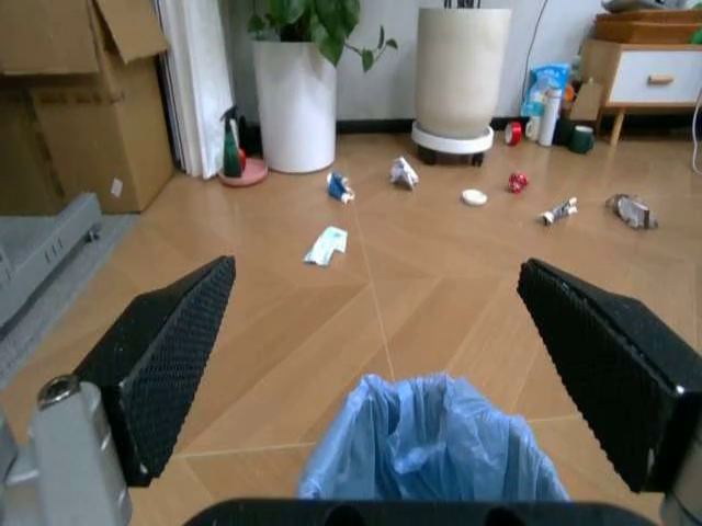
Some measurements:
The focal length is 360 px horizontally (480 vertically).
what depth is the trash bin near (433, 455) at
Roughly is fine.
About 0.40 meters.
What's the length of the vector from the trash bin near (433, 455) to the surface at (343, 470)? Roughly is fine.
About 0.11 meters.
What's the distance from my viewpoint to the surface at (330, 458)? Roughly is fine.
About 0.35 meters.
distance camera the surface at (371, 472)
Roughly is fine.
About 0.42 meters.
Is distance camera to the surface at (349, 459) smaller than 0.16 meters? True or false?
False.
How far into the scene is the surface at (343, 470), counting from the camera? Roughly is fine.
About 0.38 meters.
